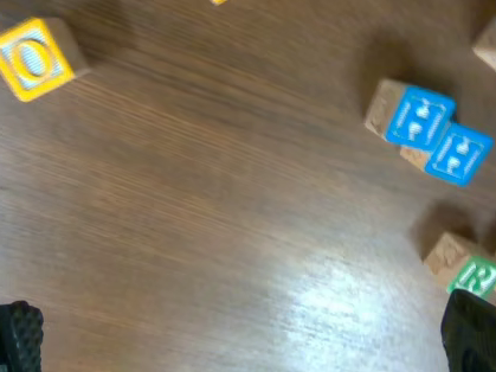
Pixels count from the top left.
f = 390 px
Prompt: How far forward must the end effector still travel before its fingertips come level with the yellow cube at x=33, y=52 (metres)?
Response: About 0.119m along the axis.

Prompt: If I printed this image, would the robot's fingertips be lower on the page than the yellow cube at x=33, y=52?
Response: Yes.

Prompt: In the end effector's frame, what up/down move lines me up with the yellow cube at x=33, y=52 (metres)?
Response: Shift 0.049m up.

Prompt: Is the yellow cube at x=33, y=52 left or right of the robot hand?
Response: Left, as far as I can tell.

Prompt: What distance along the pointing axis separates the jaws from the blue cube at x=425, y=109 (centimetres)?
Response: That'd be 13.0cm.

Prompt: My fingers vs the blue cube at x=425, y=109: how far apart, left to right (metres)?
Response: For the blue cube at x=425, y=109: 0.104m right.

